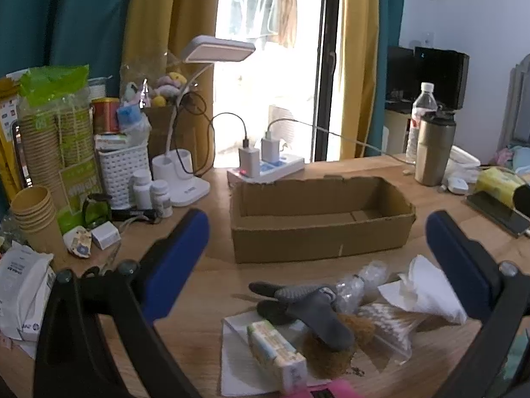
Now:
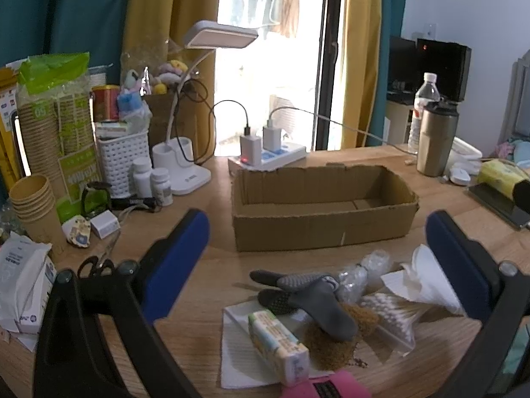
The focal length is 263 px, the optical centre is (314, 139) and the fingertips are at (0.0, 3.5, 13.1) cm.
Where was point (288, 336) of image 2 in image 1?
[286, 345]
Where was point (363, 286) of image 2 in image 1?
[360, 297]
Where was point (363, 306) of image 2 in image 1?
[360, 316]
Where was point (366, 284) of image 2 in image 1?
[363, 295]
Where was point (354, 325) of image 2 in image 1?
[351, 335]
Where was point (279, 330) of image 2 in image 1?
[277, 340]
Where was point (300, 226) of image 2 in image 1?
[298, 237]
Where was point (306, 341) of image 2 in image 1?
[303, 350]
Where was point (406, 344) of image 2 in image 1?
[403, 352]
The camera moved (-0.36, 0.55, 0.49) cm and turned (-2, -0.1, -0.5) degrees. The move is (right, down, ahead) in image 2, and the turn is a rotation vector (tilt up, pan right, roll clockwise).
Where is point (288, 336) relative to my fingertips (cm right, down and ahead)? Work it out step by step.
Same point in image 1: (286, 345)
Lens distortion: too large to triangulate
Estimated depth ~ 16.5 cm
Right of the camera ~ -2.1 cm
Down from the camera ~ 15.6 cm
From the fingertips = (right, down, depth) - fingertips = (-2.1, 15.6, 16.5) - (0.0, 3.5, 13.1) = (-2.1, 12.1, 3.4) cm
Between the fingers? no
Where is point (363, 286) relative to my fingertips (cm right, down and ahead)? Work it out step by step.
Same point in image 1: (360, 297)
Lens distortion: too large to triangulate
Estimated depth ~ 25.2 cm
Right of the camera ~ 5.3 cm
Down from the camera ~ 16.2 cm
From the fingertips = (right, down, depth) - fingertips = (5.3, 16.2, 25.2) - (0.0, 3.5, 13.1) = (5.3, 12.7, 12.1) cm
Between the fingers? no
